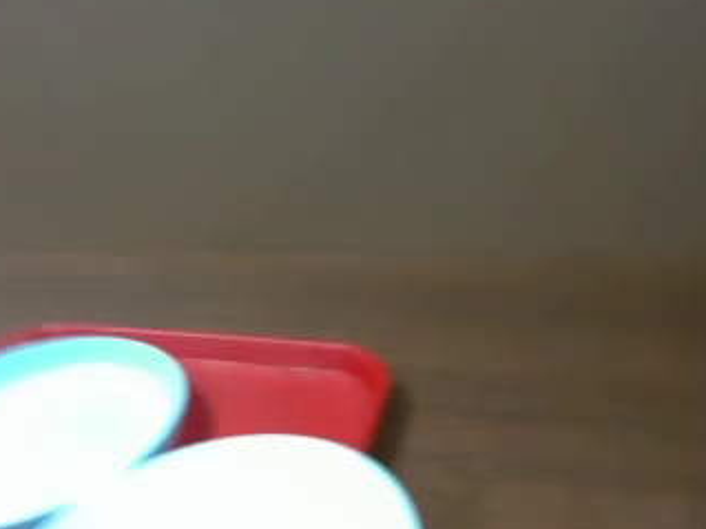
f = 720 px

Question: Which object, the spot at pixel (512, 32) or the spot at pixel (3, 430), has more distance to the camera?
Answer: The spot at pixel (512, 32)

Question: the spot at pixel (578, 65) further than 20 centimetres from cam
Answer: Yes

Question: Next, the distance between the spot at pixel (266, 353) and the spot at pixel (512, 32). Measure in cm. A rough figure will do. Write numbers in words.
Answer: Thirty centimetres

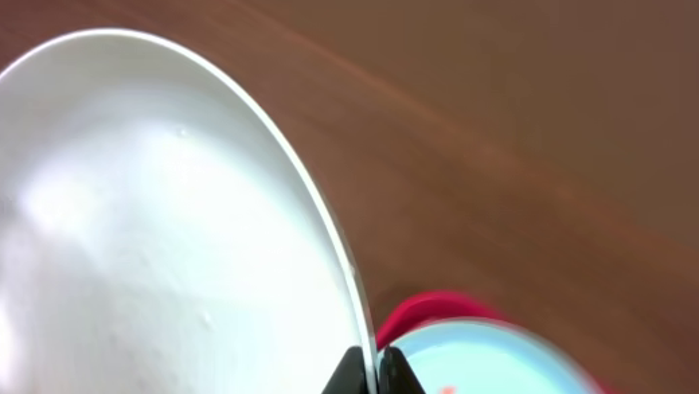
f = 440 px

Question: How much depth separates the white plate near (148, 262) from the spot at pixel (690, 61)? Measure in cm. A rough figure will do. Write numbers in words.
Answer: Fourteen centimetres

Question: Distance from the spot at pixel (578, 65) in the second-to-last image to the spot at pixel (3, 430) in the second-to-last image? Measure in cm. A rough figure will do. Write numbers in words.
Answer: Forty-seven centimetres

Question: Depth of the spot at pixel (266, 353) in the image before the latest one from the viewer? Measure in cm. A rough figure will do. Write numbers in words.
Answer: Forty-eight centimetres

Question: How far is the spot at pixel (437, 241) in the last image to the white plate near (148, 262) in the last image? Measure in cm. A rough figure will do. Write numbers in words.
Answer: Twenty-five centimetres

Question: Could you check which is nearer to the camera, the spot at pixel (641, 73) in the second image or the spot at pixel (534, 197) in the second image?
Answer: The spot at pixel (641, 73) in the second image

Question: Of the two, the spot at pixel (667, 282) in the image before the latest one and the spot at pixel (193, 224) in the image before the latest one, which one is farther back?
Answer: The spot at pixel (193, 224) in the image before the latest one

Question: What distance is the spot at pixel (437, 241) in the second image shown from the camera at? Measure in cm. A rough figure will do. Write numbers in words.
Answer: Thirty-six centimetres

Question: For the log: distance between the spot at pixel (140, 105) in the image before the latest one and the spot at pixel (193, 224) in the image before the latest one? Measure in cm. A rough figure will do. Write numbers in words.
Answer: Twelve centimetres

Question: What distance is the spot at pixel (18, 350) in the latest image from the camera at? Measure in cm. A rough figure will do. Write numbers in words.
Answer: Sixteen centimetres

